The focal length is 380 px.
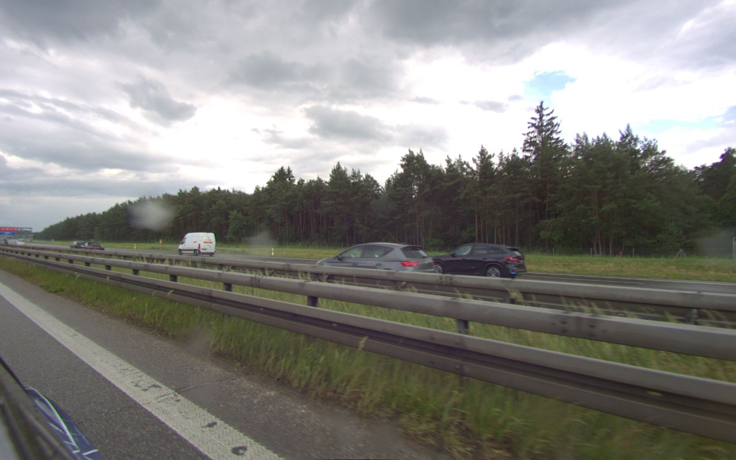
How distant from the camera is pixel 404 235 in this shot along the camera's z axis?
210 feet

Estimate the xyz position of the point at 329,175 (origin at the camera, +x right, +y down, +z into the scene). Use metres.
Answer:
(-5.66, -8.91, 65.67)

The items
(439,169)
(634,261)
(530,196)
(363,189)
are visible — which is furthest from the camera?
(363,189)

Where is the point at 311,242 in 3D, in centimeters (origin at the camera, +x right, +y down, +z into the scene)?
(-1049, 269, 7892)

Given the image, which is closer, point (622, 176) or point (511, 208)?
point (622, 176)

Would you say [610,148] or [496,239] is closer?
[610,148]

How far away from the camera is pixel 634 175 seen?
38182 mm

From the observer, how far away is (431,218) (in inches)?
2301

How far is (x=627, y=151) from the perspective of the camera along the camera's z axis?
141 ft

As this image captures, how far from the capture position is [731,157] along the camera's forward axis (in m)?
65.8

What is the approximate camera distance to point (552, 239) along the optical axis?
47981 millimetres

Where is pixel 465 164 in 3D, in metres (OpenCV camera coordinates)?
(15.22, -9.19, 56.56)

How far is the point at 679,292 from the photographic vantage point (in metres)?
4.06

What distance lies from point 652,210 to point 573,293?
40877 mm

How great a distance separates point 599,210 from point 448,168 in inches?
750

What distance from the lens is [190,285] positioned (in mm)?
10501

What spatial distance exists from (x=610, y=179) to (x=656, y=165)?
20.9ft

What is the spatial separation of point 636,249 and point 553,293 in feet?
161

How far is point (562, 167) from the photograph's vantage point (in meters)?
49.2

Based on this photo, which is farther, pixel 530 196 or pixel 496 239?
pixel 496 239

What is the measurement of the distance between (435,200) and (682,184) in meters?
27.9

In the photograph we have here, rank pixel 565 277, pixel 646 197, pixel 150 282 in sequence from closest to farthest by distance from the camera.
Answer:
pixel 565 277 → pixel 150 282 → pixel 646 197

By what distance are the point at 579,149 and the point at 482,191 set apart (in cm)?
1431
